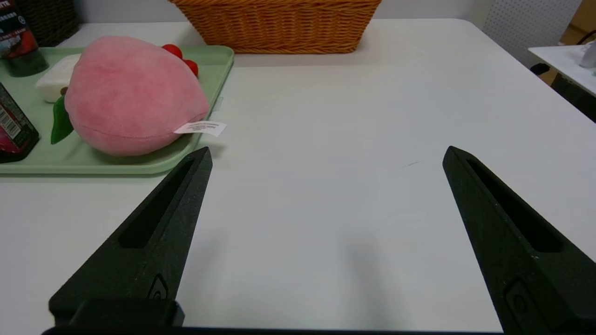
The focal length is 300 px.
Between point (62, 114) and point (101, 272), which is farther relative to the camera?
point (62, 114)

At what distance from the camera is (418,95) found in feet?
1.17

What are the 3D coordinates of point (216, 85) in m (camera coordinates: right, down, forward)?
(-0.103, -0.106, 0.372)

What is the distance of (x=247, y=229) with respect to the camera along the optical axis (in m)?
0.21

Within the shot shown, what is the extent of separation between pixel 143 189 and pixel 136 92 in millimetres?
77

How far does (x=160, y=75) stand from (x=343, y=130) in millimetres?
170

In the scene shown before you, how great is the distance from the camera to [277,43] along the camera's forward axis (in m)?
0.44

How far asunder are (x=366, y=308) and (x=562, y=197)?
18.2cm

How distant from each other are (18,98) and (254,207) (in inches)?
13.55

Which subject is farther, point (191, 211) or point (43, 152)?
point (43, 152)

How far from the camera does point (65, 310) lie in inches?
2.43

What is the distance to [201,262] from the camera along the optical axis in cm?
19.0

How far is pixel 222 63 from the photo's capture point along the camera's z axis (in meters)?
0.42

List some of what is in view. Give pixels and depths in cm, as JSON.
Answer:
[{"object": "peach", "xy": [132, 95], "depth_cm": 23.3}]

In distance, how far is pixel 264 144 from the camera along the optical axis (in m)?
0.28

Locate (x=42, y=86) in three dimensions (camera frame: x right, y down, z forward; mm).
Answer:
(-284, -94, 331)

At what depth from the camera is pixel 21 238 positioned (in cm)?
20.7

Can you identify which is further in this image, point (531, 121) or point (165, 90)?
point (531, 121)
